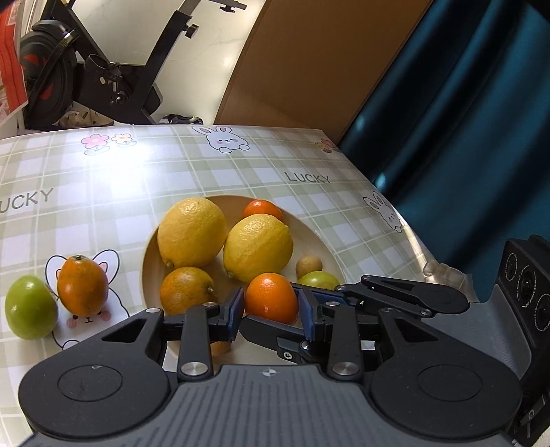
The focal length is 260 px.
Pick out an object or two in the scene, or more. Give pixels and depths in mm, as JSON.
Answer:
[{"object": "small brown fruit", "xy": [309, 265], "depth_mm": 250}, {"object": "checked tablecloth", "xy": [241, 165], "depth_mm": 354}, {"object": "green fruit", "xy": [318, 279], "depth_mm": 217}, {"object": "blue curtain", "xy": [464, 120], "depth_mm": 364}, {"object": "small orange", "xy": [271, 298], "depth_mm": 141}, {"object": "beige plate", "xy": [310, 242], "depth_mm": 281}]

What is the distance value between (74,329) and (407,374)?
0.690 ft

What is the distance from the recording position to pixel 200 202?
19.9 cm

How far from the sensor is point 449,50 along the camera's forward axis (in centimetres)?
35.0

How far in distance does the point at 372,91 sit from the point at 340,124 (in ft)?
0.394

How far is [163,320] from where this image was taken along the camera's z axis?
0.091 metres

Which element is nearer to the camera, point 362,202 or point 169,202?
point 169,202

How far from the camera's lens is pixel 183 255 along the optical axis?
18.6cm

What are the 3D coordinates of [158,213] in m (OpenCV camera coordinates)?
(-0.115, -0.020, 0.247)

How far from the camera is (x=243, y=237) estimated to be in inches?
8.06

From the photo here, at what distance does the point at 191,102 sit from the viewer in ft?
3.486

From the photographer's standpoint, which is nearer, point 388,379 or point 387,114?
point 388,379

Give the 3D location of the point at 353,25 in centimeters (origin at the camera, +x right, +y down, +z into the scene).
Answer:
(17.6, -43.3, 38.7)

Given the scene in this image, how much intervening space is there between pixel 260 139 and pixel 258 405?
1.429 feet

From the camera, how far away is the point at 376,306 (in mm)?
150

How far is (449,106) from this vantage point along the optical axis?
0.398m

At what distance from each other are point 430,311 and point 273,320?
10.0cm

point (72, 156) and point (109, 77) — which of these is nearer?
point (72, 156)
